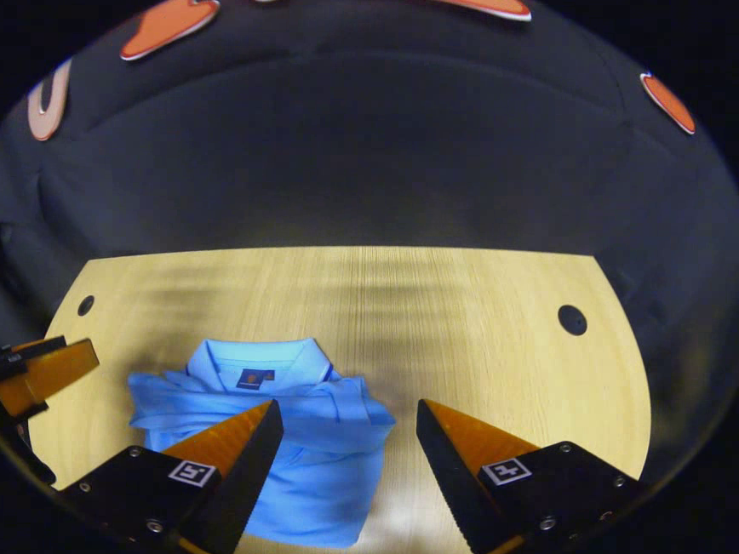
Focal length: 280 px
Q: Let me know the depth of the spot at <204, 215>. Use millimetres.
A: 336
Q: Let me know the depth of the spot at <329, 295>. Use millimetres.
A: 349
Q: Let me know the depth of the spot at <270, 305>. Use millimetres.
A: 335
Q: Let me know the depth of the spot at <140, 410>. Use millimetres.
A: 190
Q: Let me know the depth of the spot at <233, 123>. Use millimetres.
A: 216
